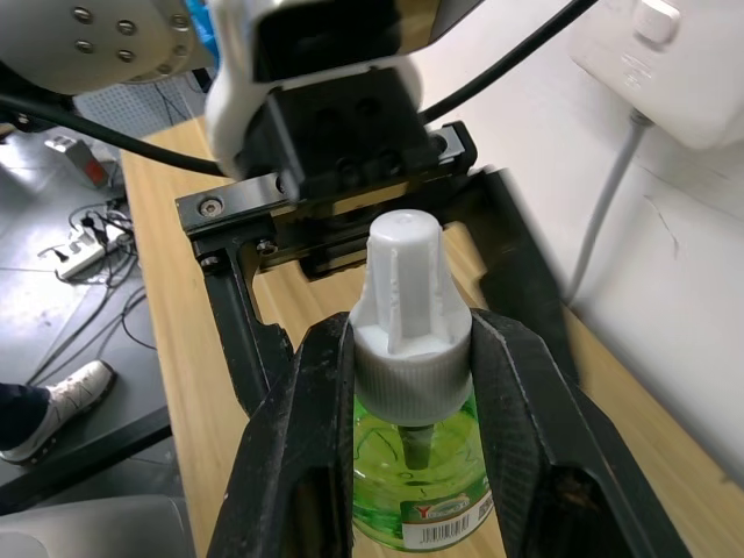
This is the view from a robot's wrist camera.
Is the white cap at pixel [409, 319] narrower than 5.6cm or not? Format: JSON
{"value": true}
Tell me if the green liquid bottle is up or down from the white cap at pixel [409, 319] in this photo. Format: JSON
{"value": "down"}
